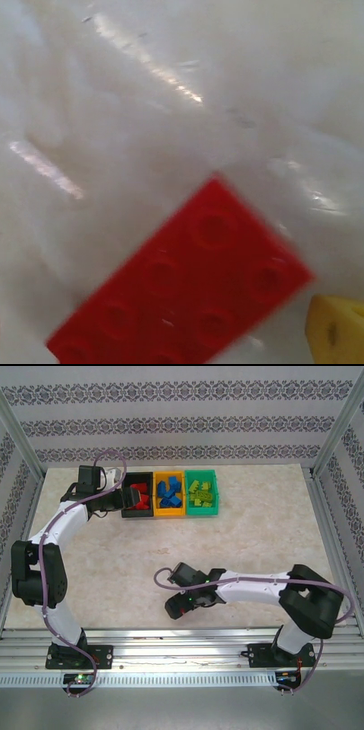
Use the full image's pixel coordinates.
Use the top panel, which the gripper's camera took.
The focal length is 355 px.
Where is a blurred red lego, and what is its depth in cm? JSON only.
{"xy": [182, 288], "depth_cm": 8.2}
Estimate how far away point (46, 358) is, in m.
0.116
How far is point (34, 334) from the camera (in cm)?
11.5
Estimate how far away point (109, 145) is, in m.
0.101
